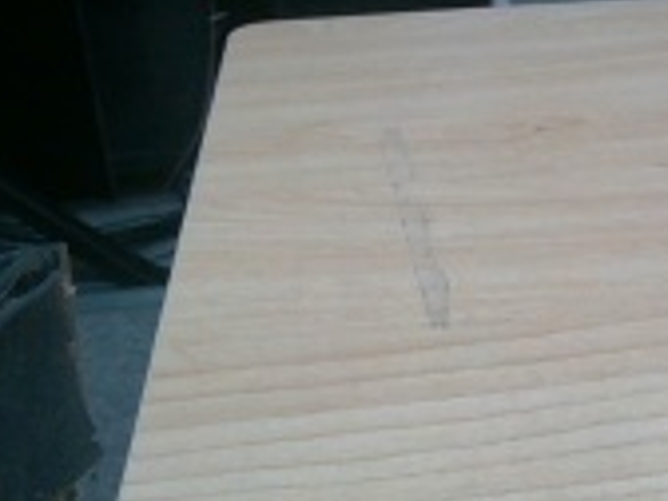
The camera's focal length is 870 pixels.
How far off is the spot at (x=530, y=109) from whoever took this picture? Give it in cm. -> about 36.8 centimeters
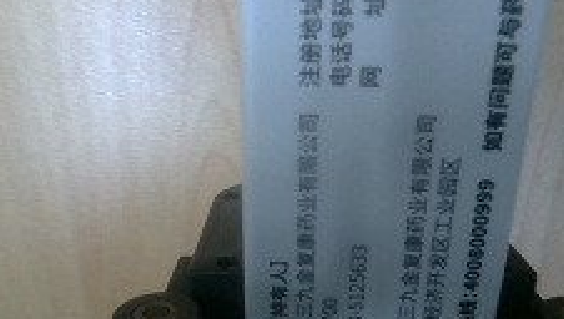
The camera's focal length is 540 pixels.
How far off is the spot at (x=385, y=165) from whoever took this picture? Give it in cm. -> about 6.3 centimeters
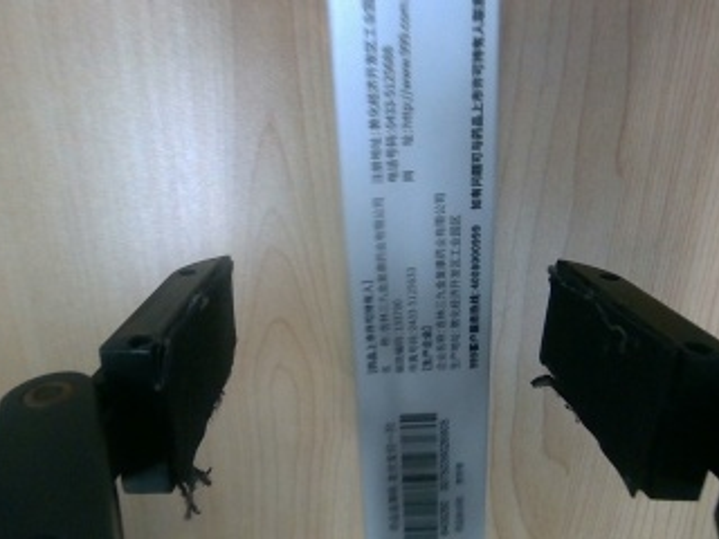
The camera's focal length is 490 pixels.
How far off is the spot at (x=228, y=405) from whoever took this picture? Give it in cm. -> about 21.0 centimeters
